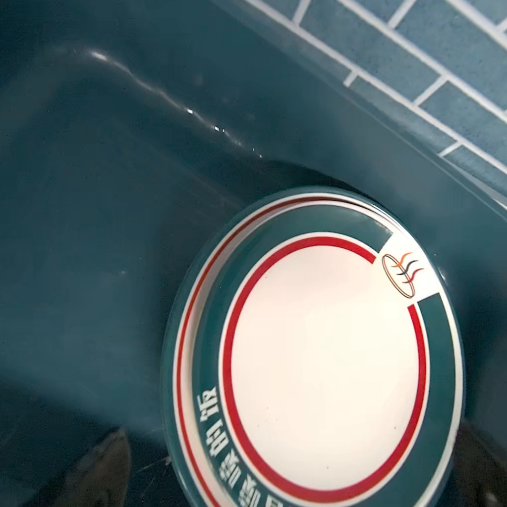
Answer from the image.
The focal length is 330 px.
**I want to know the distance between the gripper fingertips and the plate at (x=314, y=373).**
approximately 10.0cm

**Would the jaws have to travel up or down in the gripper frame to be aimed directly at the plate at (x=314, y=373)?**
down

